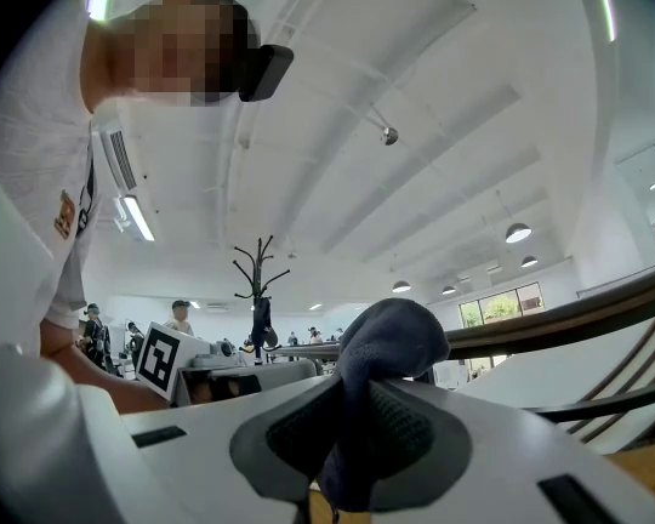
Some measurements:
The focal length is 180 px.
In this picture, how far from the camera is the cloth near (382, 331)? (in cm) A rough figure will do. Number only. 10
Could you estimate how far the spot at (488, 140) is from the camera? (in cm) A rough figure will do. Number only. 236
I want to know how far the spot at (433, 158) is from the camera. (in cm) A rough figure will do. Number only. 300
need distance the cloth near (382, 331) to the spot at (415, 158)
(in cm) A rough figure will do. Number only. 398
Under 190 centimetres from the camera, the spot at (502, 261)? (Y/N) N.
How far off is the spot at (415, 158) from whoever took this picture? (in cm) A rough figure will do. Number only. 309
